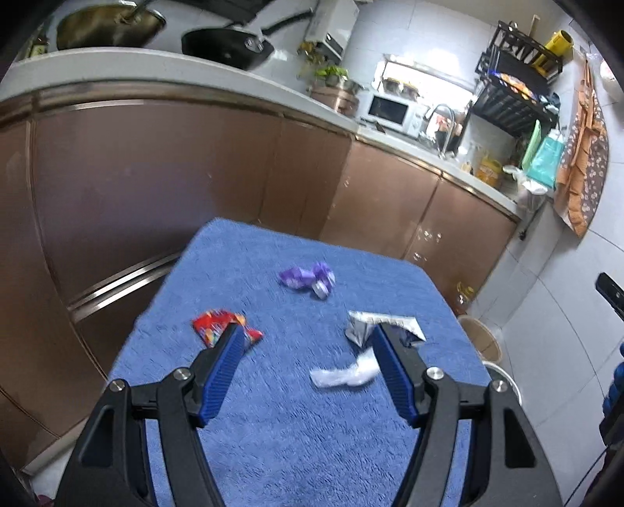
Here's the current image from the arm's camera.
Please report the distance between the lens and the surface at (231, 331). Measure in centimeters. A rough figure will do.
About 10 centimetres
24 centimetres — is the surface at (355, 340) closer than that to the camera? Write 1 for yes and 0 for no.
0
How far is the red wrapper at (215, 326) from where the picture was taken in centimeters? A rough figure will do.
About 26 centimetres
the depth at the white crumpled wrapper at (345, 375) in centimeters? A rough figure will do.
About 27 centimetres
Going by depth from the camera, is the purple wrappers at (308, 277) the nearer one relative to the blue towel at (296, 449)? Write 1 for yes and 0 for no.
0
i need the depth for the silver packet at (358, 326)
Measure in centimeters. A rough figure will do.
About 33 centimetres
